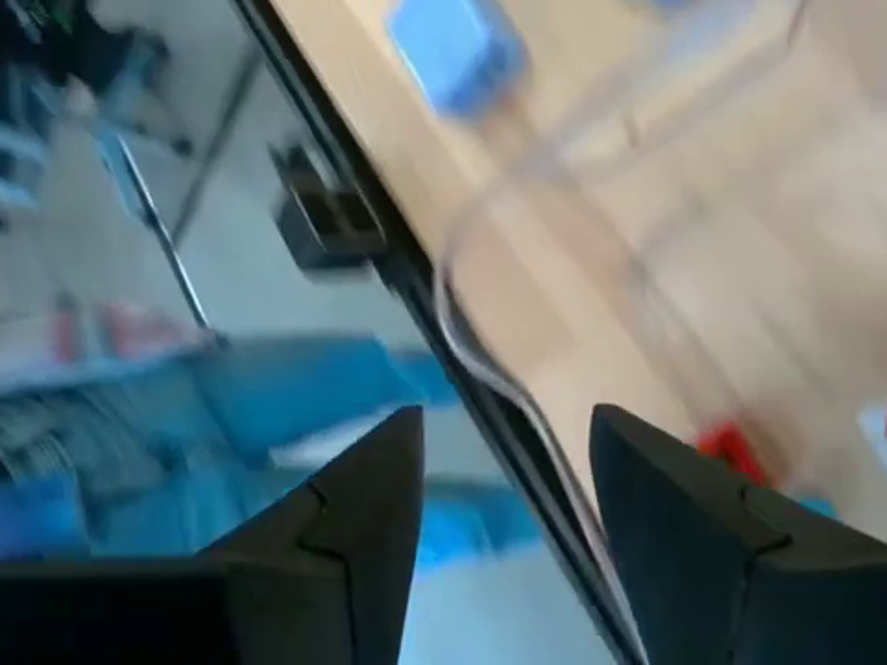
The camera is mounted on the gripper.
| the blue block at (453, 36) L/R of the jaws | left |
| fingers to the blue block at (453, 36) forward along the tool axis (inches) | 7.9 |
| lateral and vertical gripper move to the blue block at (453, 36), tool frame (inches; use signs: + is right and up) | [-0.5, 3.3] |
